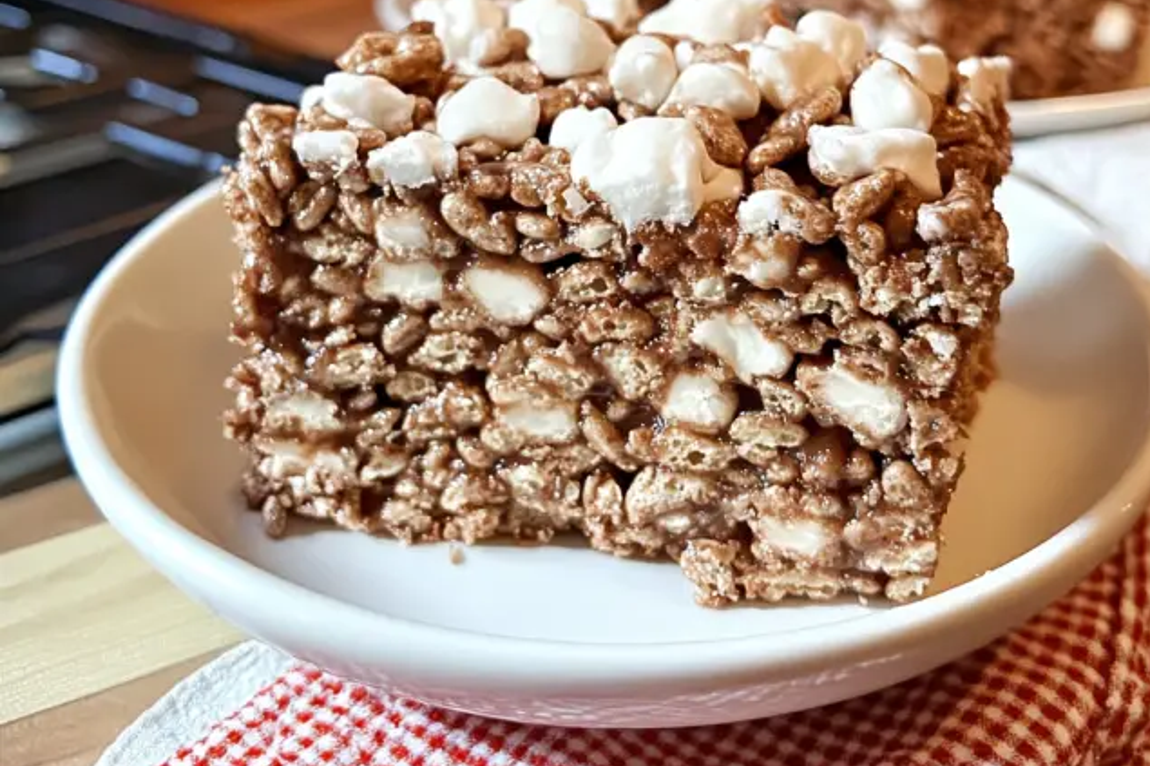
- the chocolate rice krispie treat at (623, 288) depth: 11.1 in
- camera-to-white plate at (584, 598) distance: 11.2 in
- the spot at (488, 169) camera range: 11.0 in
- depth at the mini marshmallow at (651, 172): 10.7 in
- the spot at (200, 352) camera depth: 12.6 in
